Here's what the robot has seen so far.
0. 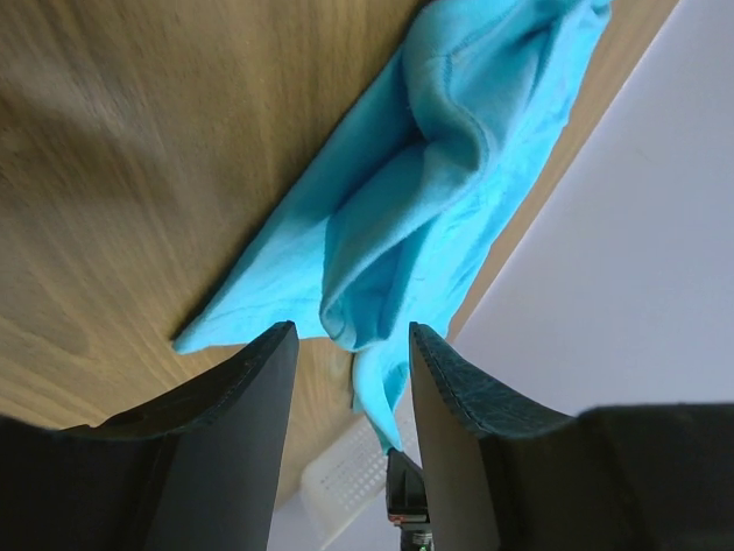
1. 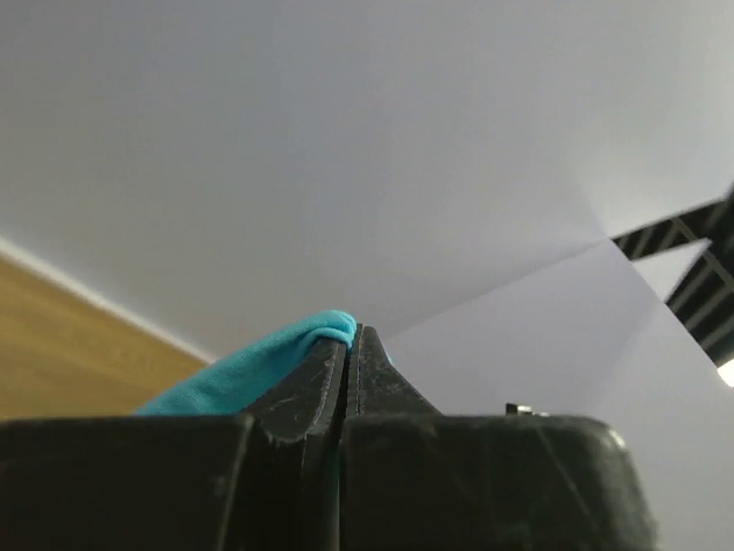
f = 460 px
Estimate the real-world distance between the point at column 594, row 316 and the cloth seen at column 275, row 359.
40.9 inches.
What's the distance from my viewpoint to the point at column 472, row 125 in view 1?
26.3 inches.
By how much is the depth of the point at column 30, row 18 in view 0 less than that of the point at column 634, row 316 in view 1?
36.1 inches.
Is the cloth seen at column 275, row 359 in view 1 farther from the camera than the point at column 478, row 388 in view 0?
Yes.
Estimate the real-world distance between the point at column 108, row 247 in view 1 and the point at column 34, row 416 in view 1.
9.3 inches.
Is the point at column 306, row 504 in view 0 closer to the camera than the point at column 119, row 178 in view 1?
No.
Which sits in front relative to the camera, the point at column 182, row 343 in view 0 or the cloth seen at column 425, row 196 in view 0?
The cloth seen at column 425, row 196 in view 0.
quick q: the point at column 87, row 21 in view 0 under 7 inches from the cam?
Yes.
